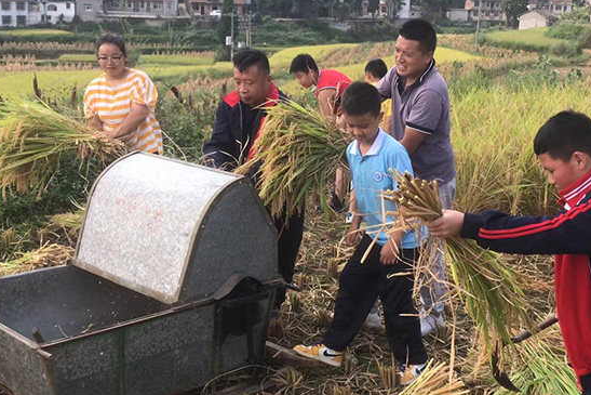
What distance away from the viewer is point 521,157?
543 cm

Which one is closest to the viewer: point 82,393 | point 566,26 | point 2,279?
point 82,393

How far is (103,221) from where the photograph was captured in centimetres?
367

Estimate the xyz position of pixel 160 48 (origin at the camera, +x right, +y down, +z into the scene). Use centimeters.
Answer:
(-656, -726, 3359)

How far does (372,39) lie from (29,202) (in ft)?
168

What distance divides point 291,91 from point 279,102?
12715 mm

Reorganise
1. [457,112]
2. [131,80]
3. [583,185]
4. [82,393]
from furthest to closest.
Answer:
[457,112] > [131,80] > [82,393] > [583,185]

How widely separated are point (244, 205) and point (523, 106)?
4.29 metres

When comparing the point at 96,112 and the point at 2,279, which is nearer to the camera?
the point at 2,279

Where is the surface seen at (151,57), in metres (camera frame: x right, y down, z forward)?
(-6.20, -6.02, 29.82)

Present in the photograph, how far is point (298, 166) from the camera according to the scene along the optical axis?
3.70 m

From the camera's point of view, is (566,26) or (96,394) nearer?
(96,394)

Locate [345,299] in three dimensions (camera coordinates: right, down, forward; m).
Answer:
(0.27, 0.55, 3.68)

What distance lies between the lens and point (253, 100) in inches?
159

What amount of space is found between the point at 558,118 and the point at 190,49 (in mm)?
36683

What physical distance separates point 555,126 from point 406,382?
188 centimetres

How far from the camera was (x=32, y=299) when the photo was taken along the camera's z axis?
145 inches

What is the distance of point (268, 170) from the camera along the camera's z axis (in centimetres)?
370

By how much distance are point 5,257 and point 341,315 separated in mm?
2950

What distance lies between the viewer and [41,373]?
9.44ft

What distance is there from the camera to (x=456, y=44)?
37.4m

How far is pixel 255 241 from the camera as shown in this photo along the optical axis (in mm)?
3523
